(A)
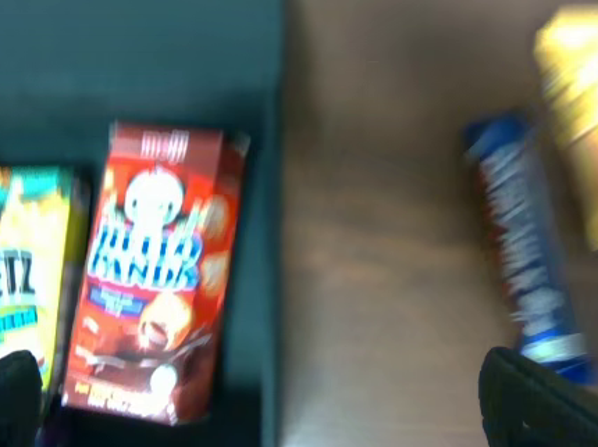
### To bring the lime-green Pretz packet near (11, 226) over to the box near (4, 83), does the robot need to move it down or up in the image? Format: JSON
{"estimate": "up"}

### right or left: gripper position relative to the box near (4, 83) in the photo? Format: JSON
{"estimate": "right"}

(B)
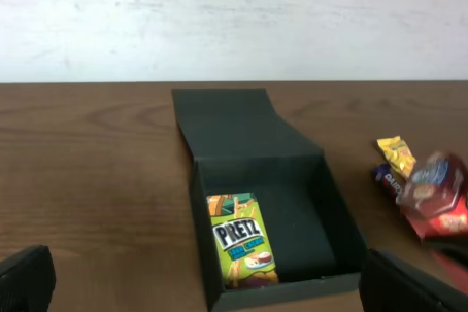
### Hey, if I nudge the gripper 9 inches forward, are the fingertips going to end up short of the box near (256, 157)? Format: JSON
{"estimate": true}

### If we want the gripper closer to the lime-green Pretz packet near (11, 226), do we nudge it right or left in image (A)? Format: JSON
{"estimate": "left"}

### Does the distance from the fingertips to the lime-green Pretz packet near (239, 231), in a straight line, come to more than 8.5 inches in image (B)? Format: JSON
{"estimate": true}

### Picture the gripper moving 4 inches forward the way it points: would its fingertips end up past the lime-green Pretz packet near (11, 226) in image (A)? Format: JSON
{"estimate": false}

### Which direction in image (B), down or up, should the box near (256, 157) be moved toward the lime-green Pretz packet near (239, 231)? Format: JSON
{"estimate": "down"}

